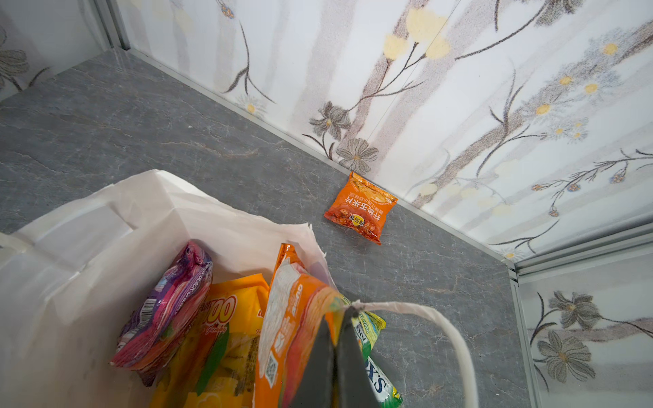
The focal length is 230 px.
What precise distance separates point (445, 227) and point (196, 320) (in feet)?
1.990

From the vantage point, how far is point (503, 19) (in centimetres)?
34.2

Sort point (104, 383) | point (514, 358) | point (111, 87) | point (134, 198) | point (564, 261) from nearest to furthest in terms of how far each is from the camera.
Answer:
point (134, 198) → point (104, 383) → point (111, 87) → point (514, 358) → point (564, 261)

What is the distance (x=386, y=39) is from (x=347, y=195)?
0.953ft

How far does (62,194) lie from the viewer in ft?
1.125

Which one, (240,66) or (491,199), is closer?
(240,66)

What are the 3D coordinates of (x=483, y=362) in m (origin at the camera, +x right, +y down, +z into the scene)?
(0.311, 0.328, 0.484)

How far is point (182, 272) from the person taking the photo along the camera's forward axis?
0.228 m

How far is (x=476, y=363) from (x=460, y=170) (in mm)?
387

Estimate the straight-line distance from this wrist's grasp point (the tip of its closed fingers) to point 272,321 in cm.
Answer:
5.6

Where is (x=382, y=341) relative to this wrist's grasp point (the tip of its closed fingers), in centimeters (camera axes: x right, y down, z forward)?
(8.7, 20.0, 32.9)

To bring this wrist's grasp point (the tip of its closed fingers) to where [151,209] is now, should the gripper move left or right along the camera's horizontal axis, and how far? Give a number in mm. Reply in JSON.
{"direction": "left", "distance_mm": 141}

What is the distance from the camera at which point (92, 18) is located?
46.6 cm

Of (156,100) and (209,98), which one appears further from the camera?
(209,98)

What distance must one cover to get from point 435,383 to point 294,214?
39.8cm

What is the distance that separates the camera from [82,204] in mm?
138

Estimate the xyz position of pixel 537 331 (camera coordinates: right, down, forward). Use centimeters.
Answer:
(53.6, 33.8, 61.3)

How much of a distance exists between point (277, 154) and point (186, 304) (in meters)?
0.360

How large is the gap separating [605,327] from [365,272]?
0.540 metres

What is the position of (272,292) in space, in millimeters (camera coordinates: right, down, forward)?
(-40, 59, 149)

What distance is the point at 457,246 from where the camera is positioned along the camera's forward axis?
2.039 ft

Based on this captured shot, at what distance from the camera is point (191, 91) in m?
0.521

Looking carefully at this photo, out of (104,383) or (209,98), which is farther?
(209,98)

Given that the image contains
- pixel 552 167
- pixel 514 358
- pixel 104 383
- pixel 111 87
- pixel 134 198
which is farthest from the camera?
pixel 514 358

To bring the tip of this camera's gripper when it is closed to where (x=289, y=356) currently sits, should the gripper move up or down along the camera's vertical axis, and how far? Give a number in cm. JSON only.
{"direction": "down", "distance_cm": 2.0}

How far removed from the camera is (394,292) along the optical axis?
0.480 metres

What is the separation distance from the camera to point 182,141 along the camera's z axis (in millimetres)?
455
